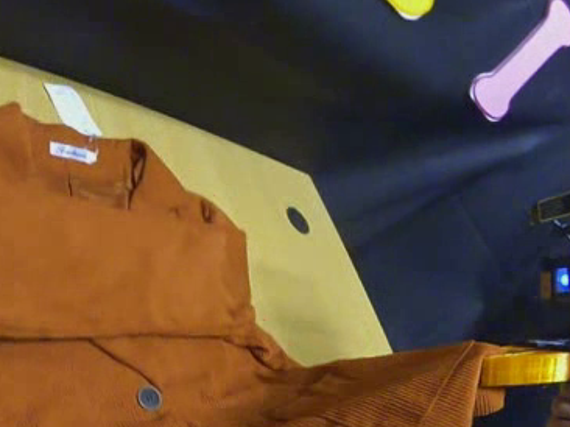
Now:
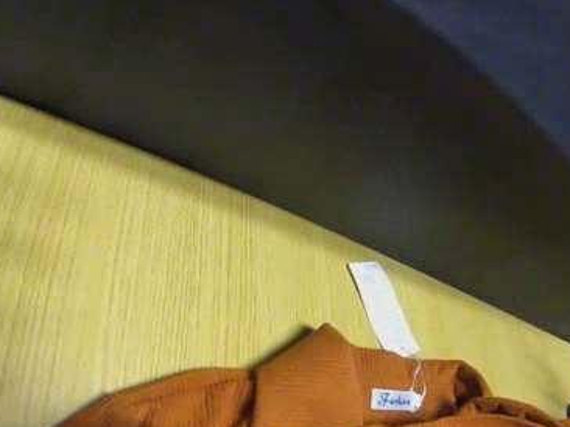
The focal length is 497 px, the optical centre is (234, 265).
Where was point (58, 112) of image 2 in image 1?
out of view
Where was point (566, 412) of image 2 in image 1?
[286, 219]
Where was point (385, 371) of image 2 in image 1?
[63, 136]
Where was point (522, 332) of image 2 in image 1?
[225, 148]
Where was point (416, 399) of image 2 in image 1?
[91, 155]
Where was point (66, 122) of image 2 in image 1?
out of view
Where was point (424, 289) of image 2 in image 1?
[115, 105]
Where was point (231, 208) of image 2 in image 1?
out of view
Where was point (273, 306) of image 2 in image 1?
out of view
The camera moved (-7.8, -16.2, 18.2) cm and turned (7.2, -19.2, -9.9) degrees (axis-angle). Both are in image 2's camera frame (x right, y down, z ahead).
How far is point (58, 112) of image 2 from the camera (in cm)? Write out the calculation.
Match in image 1: out of view, so can't triangulate
Depth by eye ~ 23.1 cm
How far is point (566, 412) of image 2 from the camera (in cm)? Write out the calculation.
Match in image 1: (286, 219)
Lens distortion: too large to triangulate
Depth by eye ~ 47.4 cm
